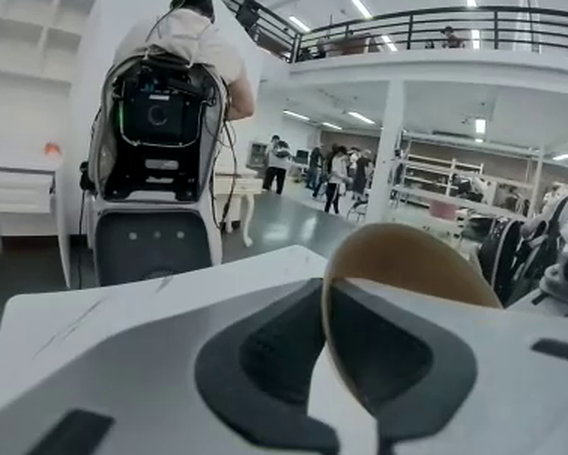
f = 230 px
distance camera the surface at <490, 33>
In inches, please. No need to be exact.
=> ~64 inches.
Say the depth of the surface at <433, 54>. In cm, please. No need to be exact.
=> ~219 centimeters.
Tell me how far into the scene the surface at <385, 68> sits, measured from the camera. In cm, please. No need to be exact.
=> ~281 centimeters.
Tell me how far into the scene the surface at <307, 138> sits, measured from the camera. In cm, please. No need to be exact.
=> ~546 centimeters.
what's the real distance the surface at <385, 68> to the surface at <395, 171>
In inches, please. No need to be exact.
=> ~70 inches.
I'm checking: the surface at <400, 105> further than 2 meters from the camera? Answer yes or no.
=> Yes.
